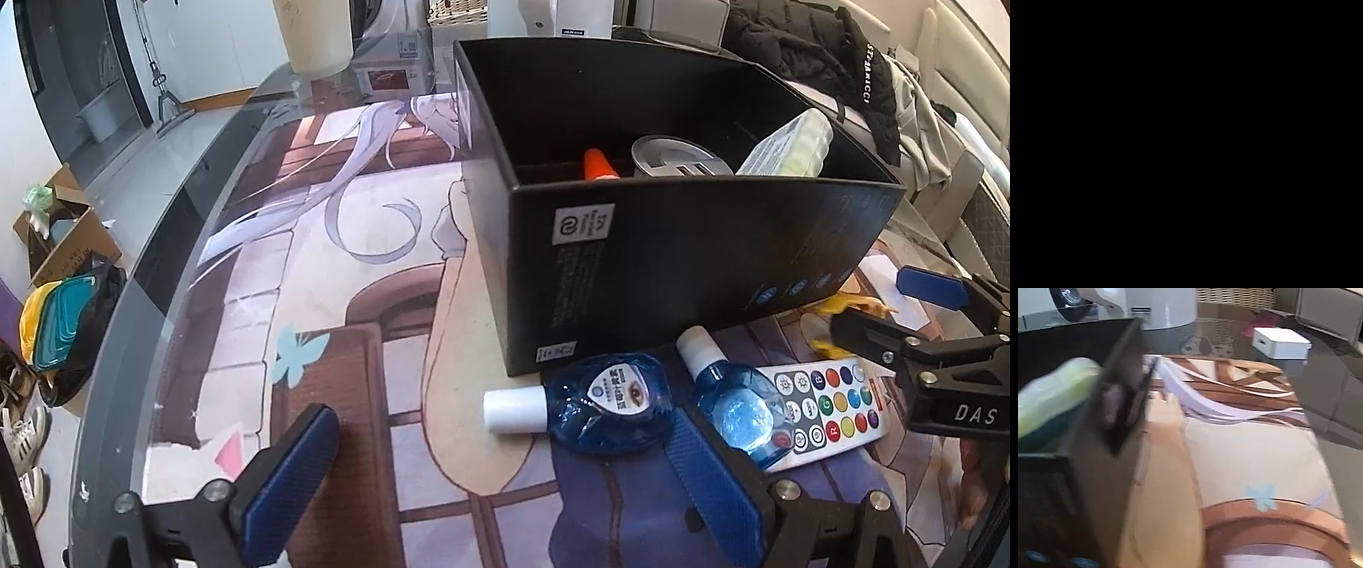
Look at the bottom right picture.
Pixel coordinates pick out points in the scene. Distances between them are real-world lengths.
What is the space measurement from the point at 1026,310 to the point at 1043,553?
200.7 centimetres

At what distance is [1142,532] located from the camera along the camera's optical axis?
12.8 centimetres

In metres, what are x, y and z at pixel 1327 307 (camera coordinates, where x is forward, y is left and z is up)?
(0.690, -0.371, 0.351)

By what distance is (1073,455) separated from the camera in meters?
0.07

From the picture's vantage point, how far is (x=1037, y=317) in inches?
18.64

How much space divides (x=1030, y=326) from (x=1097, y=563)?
46.6 cm

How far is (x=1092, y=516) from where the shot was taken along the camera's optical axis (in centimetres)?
8.0

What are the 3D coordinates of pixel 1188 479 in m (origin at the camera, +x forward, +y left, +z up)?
(0.157, 0.001, -0.028)

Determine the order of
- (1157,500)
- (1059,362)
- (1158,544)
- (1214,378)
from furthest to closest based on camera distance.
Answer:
1. (1214,378)
2. (1059,362)
3. (1157,500)
4. (1158,544)

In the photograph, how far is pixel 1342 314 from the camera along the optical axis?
0.68 m

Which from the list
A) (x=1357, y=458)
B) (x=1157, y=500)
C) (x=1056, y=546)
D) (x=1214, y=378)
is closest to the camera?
(x=1056, y=546)

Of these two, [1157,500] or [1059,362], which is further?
[1059,362]

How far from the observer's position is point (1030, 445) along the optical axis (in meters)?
0.10

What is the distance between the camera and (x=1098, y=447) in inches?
3.44

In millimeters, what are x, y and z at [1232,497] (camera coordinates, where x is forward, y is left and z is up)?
(150, -22, -36)

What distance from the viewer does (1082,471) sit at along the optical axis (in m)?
0.07

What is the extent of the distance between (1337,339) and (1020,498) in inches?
20.37

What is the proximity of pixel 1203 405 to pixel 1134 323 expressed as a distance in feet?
0.29

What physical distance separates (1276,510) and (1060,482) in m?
0.11

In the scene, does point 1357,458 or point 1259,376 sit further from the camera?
point 1259,376

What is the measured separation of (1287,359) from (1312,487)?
0.20 m

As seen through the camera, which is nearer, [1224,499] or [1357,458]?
[1224,499]

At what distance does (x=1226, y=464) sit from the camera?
0.554 feet
